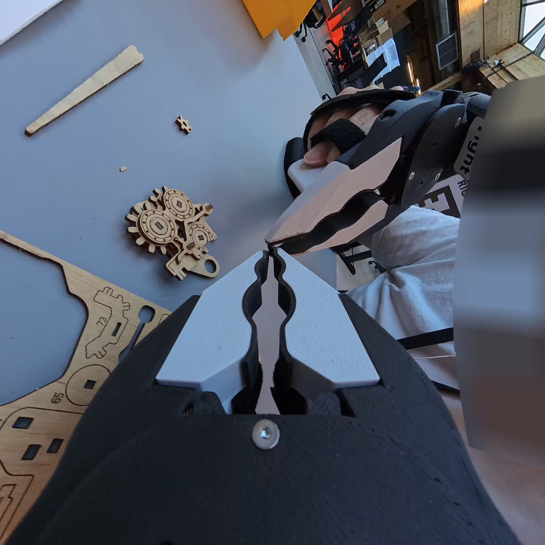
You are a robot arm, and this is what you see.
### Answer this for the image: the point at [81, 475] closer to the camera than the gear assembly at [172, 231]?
Yes

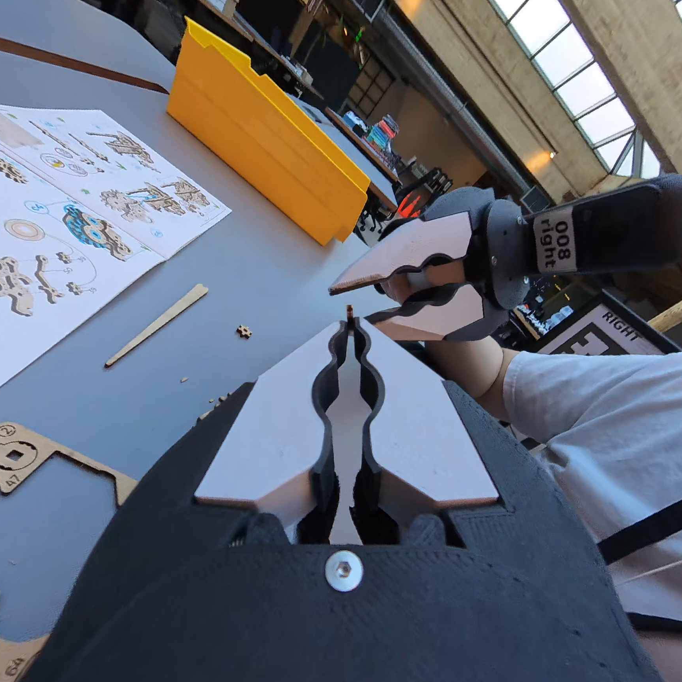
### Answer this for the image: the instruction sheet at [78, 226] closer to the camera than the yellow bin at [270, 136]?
Yes

